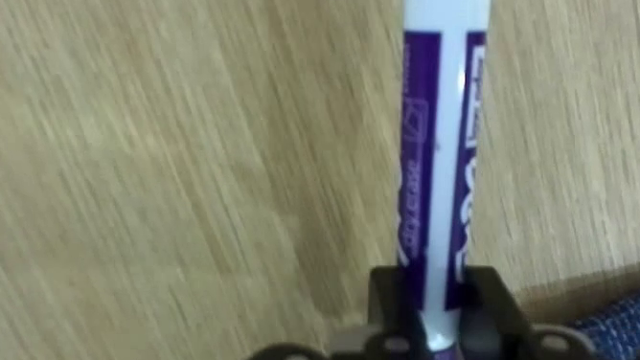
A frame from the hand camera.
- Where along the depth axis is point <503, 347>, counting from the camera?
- 13 cm.
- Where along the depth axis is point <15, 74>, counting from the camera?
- 17 cm.
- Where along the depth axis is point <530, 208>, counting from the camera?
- 19 cm.
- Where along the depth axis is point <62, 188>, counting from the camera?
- 18 cm.
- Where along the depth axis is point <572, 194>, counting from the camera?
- 19 cm.
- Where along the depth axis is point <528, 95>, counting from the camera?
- 18 cm.
